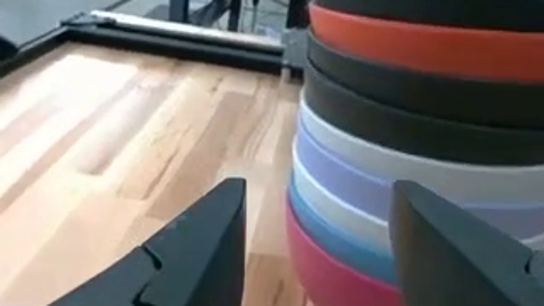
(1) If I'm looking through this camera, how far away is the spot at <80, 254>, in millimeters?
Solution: 370 millimeters
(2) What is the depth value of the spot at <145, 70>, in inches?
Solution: 27.8 inches
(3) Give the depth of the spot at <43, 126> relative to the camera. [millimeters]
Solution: 528 millimeters
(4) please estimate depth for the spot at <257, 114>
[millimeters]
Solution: 625 millimeters
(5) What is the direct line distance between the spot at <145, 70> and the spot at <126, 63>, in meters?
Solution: 0.036 meters
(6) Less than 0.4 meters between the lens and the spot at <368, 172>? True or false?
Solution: true
